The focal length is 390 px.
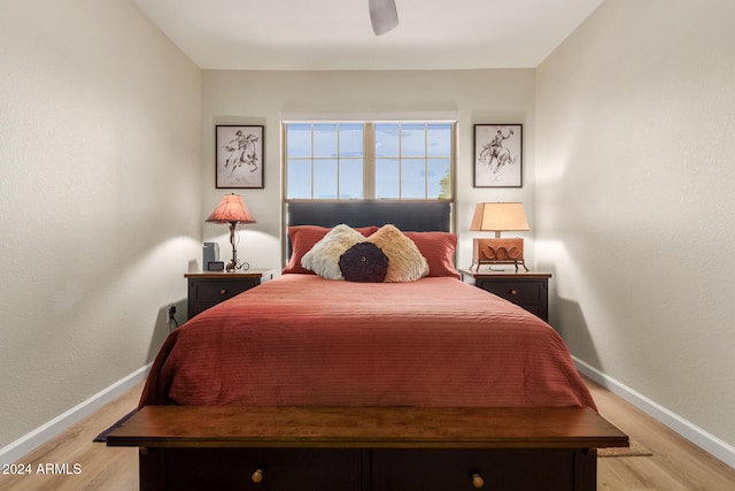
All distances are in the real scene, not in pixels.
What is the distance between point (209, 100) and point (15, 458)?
9.80 ft

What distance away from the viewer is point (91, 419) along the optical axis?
2.21m

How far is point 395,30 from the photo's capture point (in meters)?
2.98

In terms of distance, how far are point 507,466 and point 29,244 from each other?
2.29 meters

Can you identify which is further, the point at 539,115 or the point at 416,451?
the point at 539,115

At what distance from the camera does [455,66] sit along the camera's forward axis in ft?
11.7

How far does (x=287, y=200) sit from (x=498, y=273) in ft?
6.62

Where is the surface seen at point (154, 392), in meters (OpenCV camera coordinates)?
(-0.77, 0.53, 1.41)

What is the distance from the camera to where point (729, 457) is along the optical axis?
5.75ft

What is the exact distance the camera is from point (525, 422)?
1267 millimetres

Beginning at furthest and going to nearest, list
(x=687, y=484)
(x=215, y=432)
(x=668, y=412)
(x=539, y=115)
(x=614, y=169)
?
1. (x=539, y=115)
2. (x=614, y=169)
3. (x=668, y=412)
4. (x=687, y=484)
5. (x=215, y=432)

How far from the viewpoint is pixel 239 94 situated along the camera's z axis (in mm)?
3639

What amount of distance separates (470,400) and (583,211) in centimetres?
214

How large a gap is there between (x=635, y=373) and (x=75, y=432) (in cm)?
320

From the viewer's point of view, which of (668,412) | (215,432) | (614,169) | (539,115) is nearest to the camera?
(215,432)

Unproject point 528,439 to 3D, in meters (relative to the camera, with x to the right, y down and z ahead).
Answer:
(0.49, 0.59, 1.19)

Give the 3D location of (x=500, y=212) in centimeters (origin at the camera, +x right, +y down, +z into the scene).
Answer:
(108, -27, 317)

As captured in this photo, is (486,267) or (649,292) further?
(486,267)

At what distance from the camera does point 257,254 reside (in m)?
3.65

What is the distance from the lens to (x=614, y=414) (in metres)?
2.27

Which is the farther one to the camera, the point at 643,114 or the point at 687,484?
the point at 643,114

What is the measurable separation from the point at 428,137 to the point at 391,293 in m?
2.20

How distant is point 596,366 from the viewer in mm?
2797
